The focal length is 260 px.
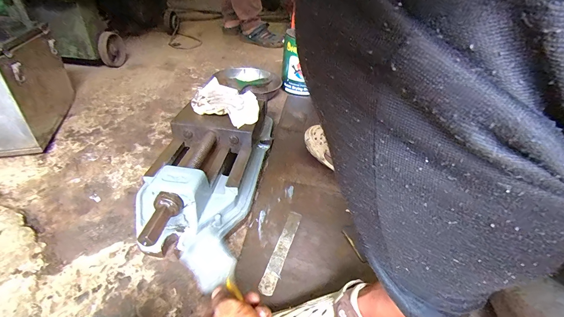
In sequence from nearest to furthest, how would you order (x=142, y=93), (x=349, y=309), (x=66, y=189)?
1. (x=349, y=309)
2. (x=66, y=189)
3. (x=142, y=93)

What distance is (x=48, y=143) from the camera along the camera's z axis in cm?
69.0

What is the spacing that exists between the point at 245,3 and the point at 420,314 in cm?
157.5

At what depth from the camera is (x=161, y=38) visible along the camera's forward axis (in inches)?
59.58

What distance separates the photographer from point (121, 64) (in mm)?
1198

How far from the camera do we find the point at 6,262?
408 mm

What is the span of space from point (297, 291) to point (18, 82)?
0.77 metres

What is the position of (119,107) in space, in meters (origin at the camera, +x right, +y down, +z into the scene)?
(-0.547, -0.171, 0.879)

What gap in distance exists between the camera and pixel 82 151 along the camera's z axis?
2.222 feet

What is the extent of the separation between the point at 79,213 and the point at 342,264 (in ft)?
1.68

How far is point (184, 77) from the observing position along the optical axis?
1.09 meters

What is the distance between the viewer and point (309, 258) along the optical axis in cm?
44.6

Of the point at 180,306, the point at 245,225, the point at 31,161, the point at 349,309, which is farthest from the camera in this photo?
the point at 31,161

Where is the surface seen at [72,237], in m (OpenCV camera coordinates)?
(-0.376, 0.142, 0.467)

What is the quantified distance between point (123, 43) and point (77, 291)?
3.750 feet

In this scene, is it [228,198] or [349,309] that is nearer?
[349,309]

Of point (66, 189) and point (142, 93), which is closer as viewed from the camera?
point (66, 189)

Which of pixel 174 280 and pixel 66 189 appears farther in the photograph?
pixel 66 189

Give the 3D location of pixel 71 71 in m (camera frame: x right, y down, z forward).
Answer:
(-0.914, -0.378, 1.132)

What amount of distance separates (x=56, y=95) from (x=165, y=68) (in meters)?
0.45

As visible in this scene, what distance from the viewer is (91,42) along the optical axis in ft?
3.36

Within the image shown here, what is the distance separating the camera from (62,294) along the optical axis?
1.271 feet

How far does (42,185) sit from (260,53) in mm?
1108
